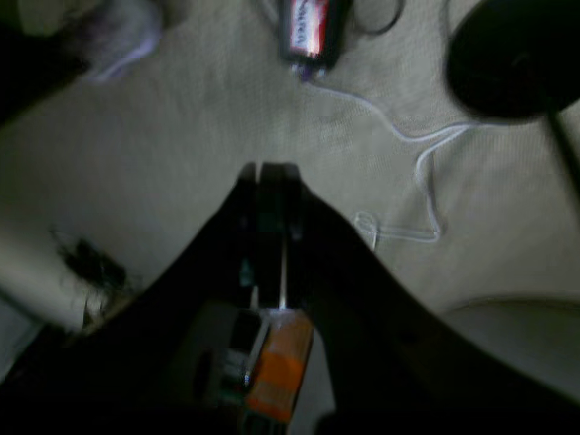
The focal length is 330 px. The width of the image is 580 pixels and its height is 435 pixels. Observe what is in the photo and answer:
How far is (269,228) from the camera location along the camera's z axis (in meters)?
0.089

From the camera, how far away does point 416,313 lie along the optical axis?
62 mm

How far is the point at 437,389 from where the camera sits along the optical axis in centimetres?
4.7

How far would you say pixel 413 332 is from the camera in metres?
0.058

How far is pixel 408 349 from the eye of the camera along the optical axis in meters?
0.055

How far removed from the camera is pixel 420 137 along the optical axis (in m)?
0.226

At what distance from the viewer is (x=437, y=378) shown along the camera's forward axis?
4.9cm

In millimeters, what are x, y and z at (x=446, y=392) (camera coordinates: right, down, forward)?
(22, 24, 47)

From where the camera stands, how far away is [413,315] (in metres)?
0.062

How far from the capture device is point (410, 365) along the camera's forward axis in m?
0.051
